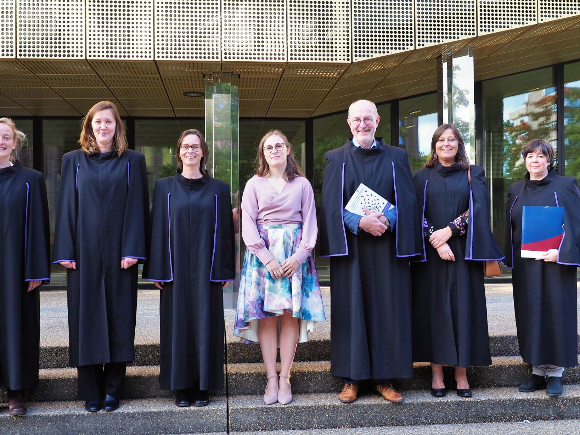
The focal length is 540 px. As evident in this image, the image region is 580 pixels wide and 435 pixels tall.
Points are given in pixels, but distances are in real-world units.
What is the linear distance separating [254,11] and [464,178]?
3284 mm

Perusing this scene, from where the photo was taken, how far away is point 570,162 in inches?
352

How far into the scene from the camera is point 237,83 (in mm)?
6625

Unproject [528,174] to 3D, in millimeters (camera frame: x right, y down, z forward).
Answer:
(1901, -344, 4388)

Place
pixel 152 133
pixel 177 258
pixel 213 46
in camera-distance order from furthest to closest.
pixel 152 133 > pixel 213 46 > pixel 177 258

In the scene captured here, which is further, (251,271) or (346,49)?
(346,49)

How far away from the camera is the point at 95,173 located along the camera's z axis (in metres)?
3.74

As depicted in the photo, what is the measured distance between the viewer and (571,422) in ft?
13.3

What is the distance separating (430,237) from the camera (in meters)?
4.03

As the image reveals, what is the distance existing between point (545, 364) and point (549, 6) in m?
4.13

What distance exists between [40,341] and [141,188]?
174 cm

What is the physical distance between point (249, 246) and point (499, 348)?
2493 mm

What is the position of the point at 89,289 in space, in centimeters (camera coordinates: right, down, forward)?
(-139, 50, 368)

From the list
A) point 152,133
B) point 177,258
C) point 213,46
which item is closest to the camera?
point 177,258

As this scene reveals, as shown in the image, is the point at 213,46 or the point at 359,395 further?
the point at 213,46

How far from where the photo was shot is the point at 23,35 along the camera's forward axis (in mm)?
5784

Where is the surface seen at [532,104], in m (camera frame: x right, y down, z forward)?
(3.94, -1.84, 8.95)

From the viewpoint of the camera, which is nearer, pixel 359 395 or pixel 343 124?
pixel 359 395

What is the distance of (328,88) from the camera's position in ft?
24.8

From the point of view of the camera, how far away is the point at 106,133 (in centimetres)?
375

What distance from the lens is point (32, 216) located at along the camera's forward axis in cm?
369

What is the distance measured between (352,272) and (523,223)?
1.41 meters

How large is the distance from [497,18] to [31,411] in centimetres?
604
